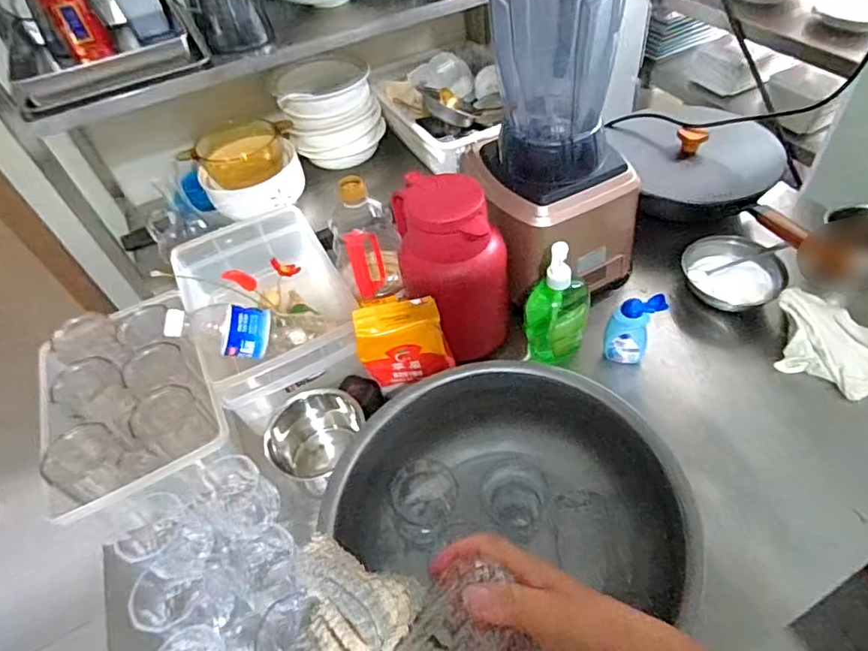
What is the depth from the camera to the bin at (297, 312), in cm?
75.8
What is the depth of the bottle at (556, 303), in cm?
69.0
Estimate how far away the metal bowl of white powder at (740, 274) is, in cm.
76.8
